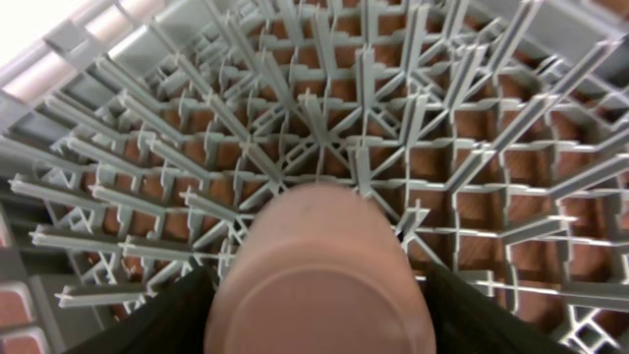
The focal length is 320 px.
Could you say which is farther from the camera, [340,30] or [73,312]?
[340,30]

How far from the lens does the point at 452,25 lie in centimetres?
28.3

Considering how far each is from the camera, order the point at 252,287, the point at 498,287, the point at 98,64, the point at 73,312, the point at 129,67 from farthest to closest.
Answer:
1. the point at 129,67
2. the point at 98,64
3. the point at 73,312
4. the point at 498,287
5. the point at 252,287

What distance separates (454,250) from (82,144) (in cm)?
30.5

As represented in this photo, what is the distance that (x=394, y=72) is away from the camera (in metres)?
0.30

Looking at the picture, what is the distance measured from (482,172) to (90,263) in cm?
36.9

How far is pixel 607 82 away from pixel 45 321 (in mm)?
487

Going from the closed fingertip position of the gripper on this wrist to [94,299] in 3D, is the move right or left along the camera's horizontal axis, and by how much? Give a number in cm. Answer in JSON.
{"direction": "left", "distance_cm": 15.6}

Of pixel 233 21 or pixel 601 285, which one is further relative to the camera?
pixel 233 21

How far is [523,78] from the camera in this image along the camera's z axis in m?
0.28

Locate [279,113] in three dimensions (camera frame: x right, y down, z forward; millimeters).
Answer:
(-31, -60, 308)

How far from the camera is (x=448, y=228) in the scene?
0.25m

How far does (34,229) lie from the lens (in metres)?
0.30

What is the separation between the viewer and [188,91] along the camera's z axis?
336 mm

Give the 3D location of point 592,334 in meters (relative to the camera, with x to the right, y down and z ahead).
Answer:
(0.196, 0.111, 0.221)

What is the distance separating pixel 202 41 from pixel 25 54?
15.6 cm

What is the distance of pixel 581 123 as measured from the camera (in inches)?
10.29

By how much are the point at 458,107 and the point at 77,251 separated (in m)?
0.38

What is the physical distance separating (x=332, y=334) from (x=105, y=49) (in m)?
0.36

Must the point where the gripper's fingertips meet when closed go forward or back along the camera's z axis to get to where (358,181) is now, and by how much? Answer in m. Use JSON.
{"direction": "forward", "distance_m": 0.174}

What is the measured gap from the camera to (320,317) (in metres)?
0.07

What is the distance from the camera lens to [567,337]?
22.0 cm

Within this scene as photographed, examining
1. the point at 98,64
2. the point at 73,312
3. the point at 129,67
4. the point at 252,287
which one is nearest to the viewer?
the point at 252,287

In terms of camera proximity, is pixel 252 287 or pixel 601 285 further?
pixel 601 285

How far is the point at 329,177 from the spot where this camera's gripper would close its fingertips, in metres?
0.19

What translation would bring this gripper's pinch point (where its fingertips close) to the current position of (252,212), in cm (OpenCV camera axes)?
(-5.3, -0.2, 19.0)

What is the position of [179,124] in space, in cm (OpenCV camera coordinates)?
(-13.8, -5.4, 33.2)
